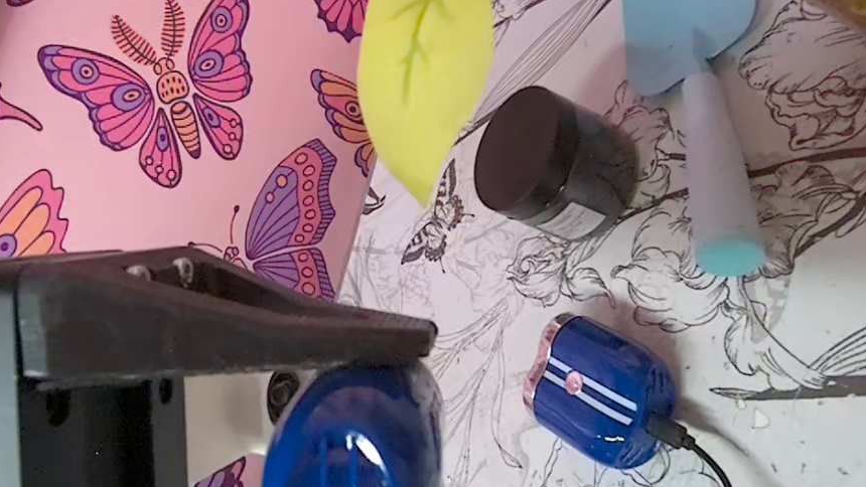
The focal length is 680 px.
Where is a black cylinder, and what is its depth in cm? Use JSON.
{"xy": [550, 159], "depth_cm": 35.1}
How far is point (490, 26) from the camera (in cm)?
12.0
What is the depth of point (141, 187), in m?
0.68
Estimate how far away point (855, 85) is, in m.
0.28
